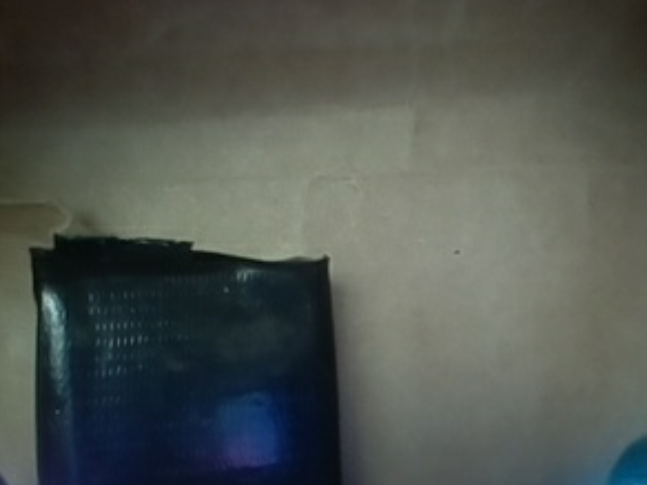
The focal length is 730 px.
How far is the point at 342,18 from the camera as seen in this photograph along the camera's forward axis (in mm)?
119

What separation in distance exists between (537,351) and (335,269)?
3.6cm

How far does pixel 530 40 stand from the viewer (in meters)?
0.122

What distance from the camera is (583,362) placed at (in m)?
0.123

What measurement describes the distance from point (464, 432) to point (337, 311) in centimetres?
2.9

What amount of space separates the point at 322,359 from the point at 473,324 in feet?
0.110

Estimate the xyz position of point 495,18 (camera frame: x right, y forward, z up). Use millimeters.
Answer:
(28, 120, 36)

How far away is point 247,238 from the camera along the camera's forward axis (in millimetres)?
121

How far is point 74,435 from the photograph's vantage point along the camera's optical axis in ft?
0.310

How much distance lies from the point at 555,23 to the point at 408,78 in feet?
0.082

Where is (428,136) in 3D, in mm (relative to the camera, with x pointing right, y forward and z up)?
(18, 125, 18)

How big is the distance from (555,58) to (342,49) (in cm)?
3.6

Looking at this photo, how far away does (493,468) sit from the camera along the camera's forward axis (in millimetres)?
121

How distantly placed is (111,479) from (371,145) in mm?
67

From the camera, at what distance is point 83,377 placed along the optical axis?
95 millimetres

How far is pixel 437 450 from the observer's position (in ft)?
0.395

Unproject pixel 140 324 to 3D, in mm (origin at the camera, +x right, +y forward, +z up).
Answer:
(-25, 97, -11)

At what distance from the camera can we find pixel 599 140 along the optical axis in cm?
12.6
